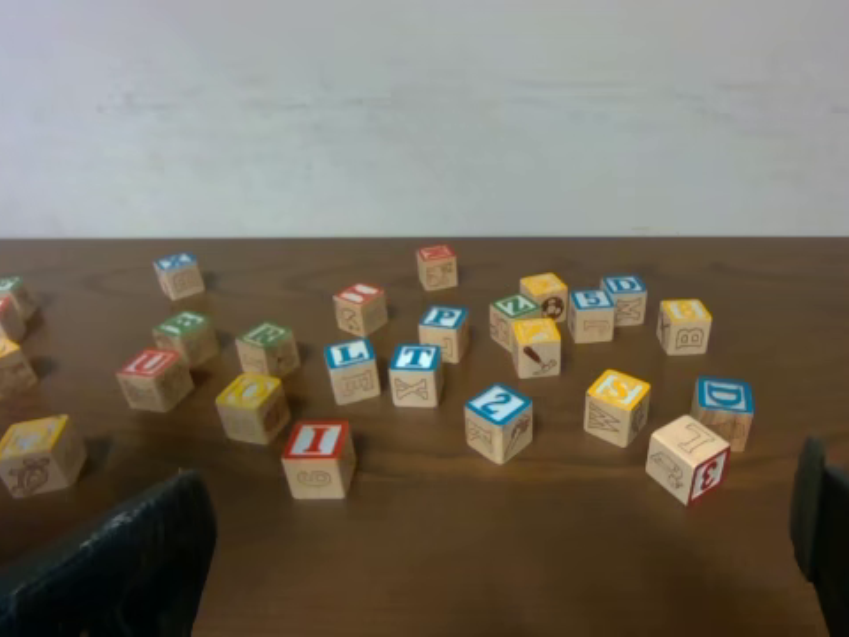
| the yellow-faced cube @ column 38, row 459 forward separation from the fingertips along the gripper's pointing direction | 176 mm |
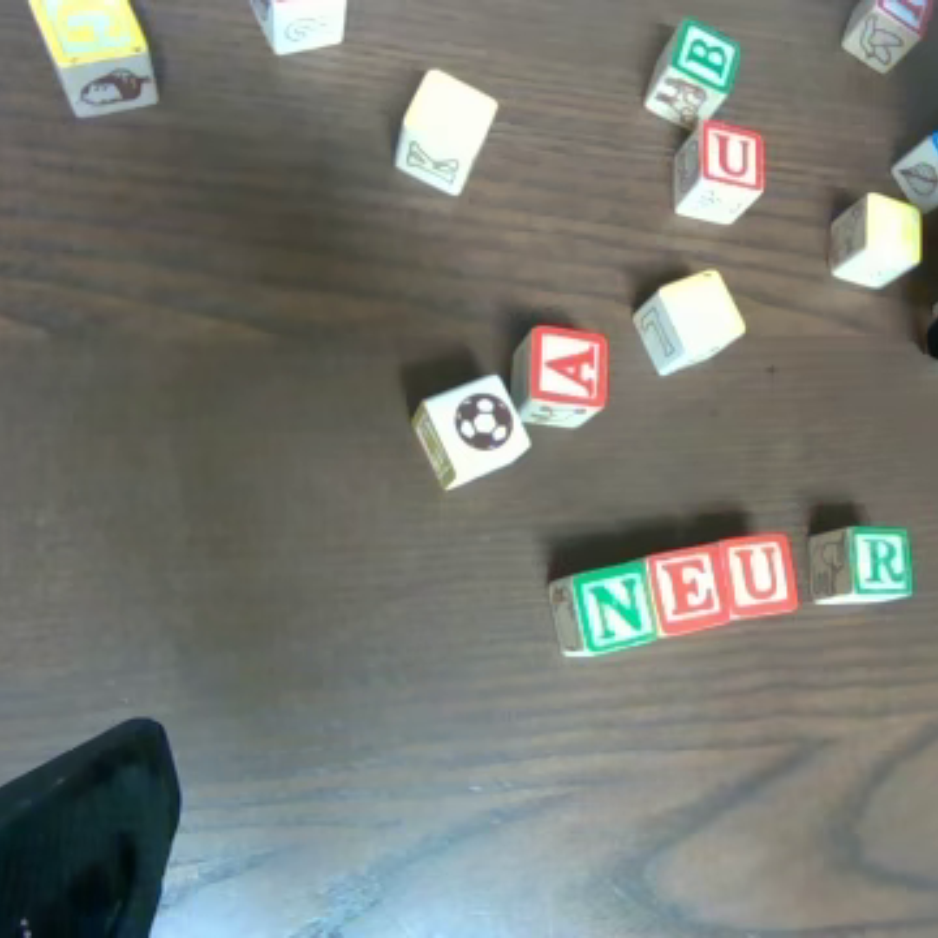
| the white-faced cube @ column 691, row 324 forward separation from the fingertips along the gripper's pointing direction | 260 mm |
